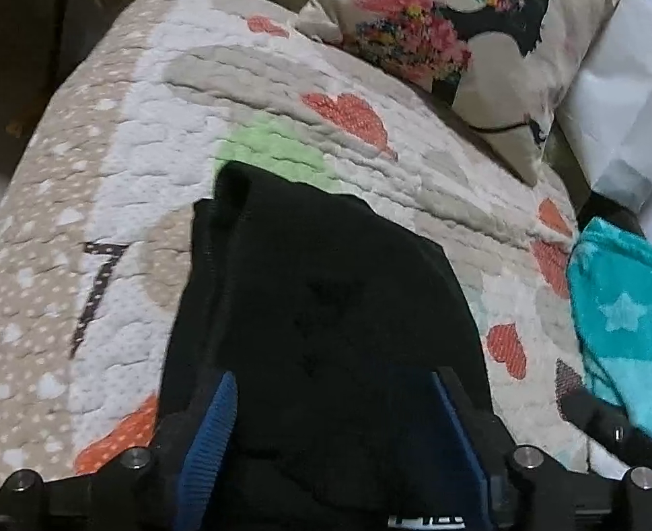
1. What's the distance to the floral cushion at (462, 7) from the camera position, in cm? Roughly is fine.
about 36 cm
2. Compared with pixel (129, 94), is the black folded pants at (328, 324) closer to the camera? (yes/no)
yes
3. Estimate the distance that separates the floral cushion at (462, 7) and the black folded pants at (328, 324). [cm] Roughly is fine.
about 38 cm
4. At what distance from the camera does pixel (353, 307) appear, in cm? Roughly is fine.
about 18 cm
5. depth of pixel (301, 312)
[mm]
about 166 mm
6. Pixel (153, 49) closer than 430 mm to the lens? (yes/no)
yes
